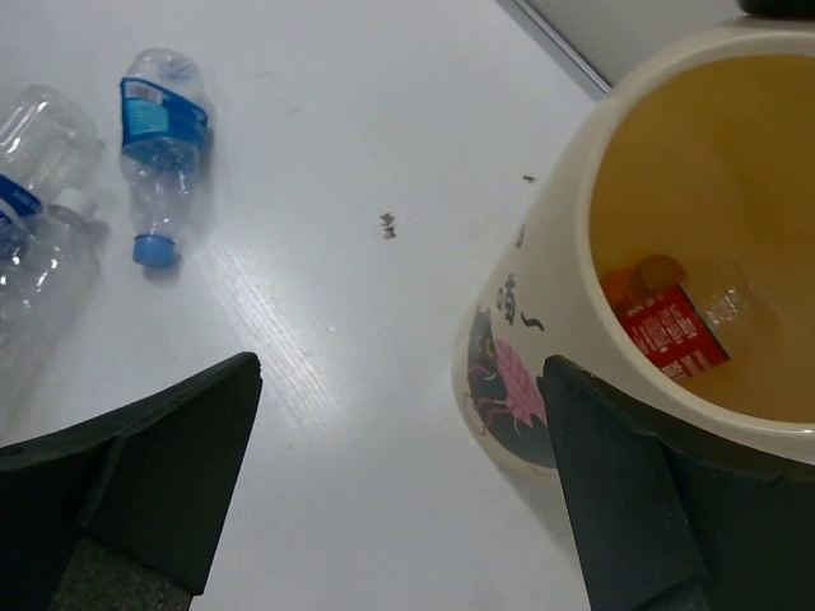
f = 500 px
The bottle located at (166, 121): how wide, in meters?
Around 0.072 m across.

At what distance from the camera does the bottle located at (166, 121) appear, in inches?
Depth: 17.8 in.

